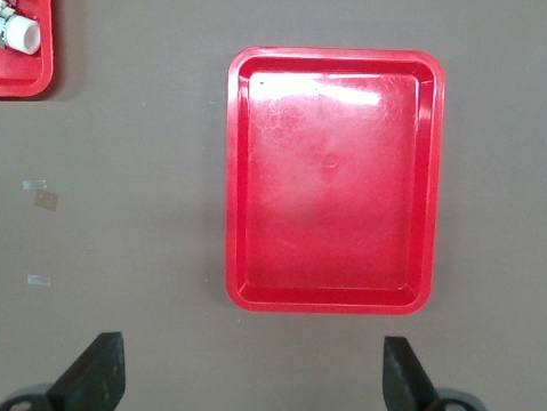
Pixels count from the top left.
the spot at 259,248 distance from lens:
592 millimetres
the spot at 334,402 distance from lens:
625 millimetres
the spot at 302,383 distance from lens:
622 millimetres
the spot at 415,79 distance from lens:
550 millimetres
